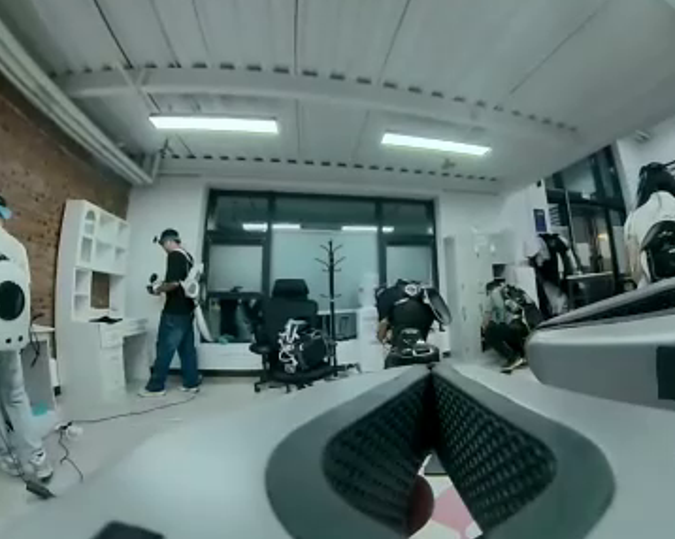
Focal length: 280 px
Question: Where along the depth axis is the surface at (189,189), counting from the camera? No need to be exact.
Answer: Approx. 4.1 m.

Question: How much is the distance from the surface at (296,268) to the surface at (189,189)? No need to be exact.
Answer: Approx. 2.0 m.

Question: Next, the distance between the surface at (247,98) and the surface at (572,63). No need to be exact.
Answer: Approx. 3.1 m.

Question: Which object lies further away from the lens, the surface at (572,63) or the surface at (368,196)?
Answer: The surface at (368,196).

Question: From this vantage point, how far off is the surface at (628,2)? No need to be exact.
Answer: Approx. 0.7 m.

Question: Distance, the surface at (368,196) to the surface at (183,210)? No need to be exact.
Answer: Approx. 2.7 m.

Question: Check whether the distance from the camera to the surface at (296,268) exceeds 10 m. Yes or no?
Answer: No.

